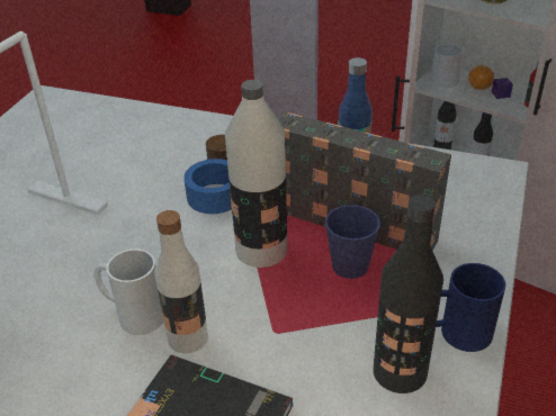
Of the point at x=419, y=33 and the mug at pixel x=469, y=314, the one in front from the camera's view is the mug at pixel x=469, y=314.
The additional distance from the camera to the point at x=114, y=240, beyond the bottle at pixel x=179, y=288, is 0.28 m.
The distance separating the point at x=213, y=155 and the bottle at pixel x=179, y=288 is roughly 0.47 m.
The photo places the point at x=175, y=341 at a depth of 1.02 m.
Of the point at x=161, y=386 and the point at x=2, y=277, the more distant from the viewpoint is the point at x=2, y=277.
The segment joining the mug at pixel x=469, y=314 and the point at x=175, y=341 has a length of 0.42 m.
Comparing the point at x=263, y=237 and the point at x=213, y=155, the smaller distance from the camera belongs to the point at x=263, y=237.
